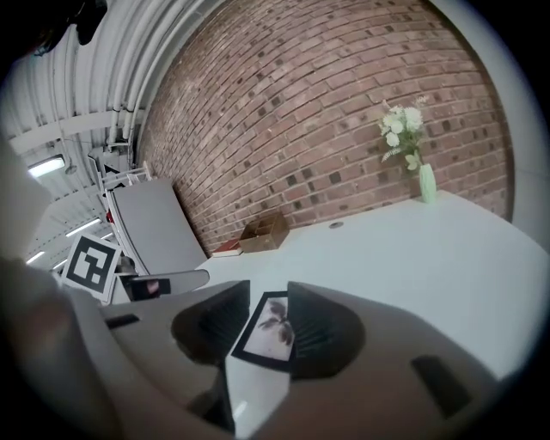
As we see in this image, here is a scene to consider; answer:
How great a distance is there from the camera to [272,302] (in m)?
0.24

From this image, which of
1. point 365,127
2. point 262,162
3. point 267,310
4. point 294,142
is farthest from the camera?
point 262,162

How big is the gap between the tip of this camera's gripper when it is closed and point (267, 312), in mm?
172

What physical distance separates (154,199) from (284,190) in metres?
1.01

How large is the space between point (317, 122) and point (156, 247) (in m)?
1.24

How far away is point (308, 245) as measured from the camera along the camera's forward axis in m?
0.43

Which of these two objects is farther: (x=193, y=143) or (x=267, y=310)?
(x=193, y=143)

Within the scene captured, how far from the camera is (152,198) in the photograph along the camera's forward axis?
812mm

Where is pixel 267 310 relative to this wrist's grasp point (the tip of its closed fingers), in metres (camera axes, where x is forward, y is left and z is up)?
(0.120, -0.002, -0.127)

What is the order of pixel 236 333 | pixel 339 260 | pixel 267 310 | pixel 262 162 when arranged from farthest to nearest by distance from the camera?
pixel 262 162 > pixel 339 260 > pixel 267 310 > pixel 236 333

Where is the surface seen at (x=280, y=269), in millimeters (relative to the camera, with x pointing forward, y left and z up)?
(371, -30, -148)

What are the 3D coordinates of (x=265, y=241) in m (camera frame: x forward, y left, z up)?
(0.508, 0.018, -0.085)

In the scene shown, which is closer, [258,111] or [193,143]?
[258,111]

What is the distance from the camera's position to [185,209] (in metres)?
1.09

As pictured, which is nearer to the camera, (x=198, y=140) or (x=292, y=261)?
(x=292, y=261)

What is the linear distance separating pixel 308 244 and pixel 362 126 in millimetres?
473

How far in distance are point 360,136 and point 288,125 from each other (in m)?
0.29

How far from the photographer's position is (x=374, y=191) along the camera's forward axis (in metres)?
0.41

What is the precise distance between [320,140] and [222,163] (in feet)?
1.78

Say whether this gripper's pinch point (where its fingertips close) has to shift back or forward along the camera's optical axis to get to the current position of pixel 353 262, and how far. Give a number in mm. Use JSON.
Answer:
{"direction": "forward", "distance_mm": 155}

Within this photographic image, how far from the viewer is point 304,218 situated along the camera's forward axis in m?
0.60

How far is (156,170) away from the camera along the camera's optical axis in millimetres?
1162

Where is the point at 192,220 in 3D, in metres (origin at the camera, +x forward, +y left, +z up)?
(1.094, 0.714, -0.006)

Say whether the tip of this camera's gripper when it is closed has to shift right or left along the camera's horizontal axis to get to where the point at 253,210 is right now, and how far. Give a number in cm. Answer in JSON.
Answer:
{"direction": "left", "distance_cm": 9.1}

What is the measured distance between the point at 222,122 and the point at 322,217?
72.7cm

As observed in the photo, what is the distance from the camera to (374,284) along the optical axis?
0.18m

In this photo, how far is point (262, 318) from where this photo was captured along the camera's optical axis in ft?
0.69
